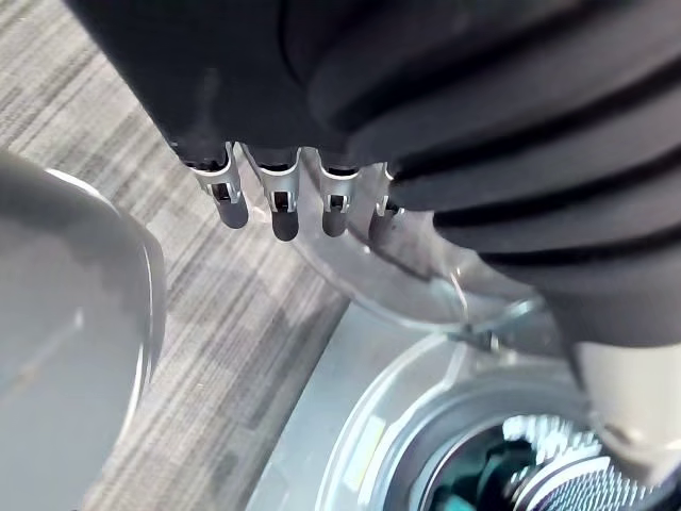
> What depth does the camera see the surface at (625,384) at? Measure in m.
Around 0.11 meters
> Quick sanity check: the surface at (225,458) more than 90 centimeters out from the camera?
No
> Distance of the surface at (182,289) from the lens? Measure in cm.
Around 59 centimeters
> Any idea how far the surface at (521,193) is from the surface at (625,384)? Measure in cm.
Around 10 centimeters
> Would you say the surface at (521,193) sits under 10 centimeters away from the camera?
Yes
